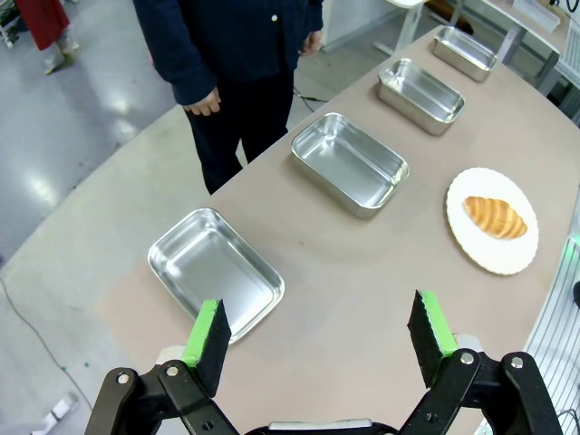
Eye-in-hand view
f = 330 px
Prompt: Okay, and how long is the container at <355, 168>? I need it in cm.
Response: 19.0

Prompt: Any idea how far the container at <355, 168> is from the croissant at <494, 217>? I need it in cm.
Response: 27.7

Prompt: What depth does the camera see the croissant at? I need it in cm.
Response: 52.3

